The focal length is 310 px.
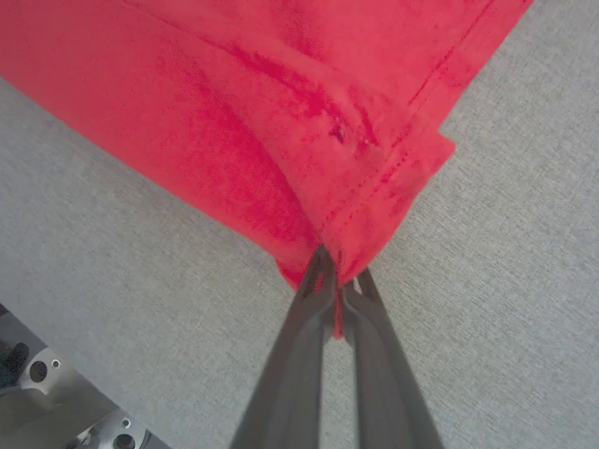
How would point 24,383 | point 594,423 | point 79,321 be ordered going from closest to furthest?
point 594,423 < point 79,321 < point 24,383

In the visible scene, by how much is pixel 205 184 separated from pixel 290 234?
0.164 ft

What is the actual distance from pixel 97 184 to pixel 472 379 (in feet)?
0.735

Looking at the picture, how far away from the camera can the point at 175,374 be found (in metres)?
0.175

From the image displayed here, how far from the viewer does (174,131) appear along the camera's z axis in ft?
0.526

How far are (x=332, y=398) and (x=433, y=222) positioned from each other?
0.343ft

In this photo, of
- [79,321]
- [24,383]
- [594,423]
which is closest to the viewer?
[594,423]

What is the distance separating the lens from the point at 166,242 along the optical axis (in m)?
0.171

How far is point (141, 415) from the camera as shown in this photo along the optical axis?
18.5cm

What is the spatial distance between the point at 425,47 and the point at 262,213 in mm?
119

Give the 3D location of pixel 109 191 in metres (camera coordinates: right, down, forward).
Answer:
(-0.103, -0.018, 0.175)

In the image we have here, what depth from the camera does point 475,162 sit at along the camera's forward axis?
0.153 metres

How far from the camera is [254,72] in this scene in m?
0.146

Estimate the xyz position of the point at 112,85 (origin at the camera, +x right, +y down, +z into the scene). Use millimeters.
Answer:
(-97, -72, 164)

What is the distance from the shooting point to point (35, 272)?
0.189 m

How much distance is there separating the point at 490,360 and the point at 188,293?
0.528 feet

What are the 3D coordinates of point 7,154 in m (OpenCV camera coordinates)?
(-0.170, -0.041, 0.186)

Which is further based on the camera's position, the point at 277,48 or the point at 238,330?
the point at 238,330

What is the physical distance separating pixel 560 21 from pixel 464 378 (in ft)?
0.677

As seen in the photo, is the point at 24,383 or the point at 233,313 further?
the point at 24,383

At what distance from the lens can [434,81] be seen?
15.1cm

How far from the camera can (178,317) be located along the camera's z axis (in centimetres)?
17.2
